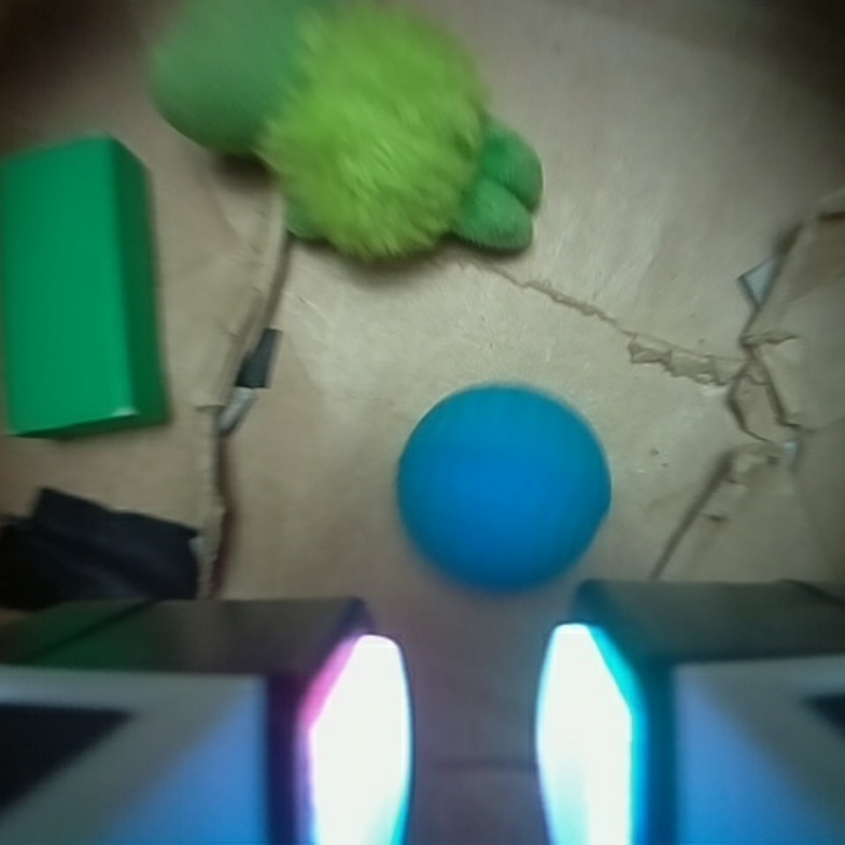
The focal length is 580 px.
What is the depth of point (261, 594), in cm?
13.4
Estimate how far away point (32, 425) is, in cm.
11.6
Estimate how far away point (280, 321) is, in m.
0.13
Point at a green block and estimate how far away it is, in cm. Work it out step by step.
Position in the image: (74, 263)
Edges: (63, 145), (88, 432)
Apparent span = √((88 − 63)² + (432 − 145)²) = 288 px
True span ≈ 6.1 cm
Distance from the camera = focal length × true span / apparent span = 580 × 6.1 / 288 = 12.3 cm
